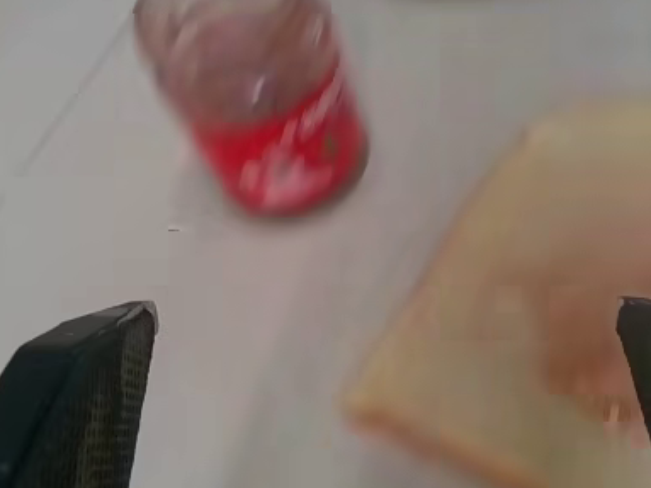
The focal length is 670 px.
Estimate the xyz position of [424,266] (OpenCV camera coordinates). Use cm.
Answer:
(3.3, 0.8, 22.1)

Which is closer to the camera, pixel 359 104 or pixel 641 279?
pixel 641 279

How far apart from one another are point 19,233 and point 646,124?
0.24 meters

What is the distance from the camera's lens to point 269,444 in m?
0.20

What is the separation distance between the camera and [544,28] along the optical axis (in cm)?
26.4

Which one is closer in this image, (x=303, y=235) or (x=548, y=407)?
(x=548, y=407)

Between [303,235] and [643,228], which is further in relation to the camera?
[303,235]

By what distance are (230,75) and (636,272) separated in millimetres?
130

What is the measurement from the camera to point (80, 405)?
0.07 metres

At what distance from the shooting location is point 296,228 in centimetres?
24.3

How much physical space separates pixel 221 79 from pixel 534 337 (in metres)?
0.12

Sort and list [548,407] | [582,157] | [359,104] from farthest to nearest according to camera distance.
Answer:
[359,104], [582,157], [548,407]

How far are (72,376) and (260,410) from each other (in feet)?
0.47

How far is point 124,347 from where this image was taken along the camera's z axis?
89mm

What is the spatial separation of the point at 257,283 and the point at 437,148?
82 millimetres

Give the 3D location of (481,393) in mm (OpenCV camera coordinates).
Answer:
(43, 42, 184)

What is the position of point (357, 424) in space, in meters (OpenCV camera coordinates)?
(0.010, 0.054, 0.198)

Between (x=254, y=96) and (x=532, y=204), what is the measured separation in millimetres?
93

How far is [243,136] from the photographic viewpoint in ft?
0.69

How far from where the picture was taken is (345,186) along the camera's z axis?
0.804 feet

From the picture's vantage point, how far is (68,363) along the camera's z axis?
0.238 feet

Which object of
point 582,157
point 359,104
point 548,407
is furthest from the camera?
point 359,104

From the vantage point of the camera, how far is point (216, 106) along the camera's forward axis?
0.20 m
